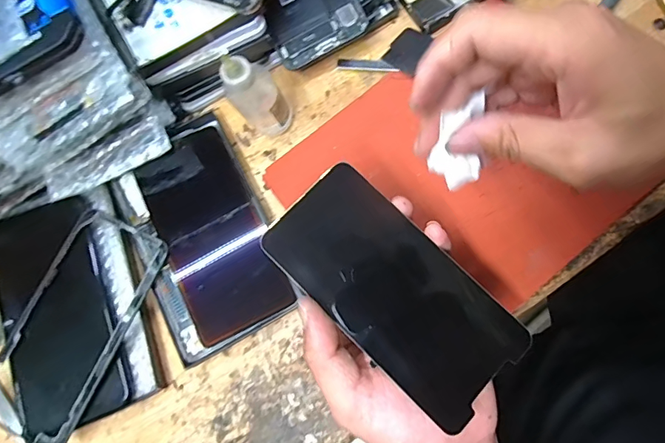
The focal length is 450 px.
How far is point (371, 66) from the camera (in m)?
0.380
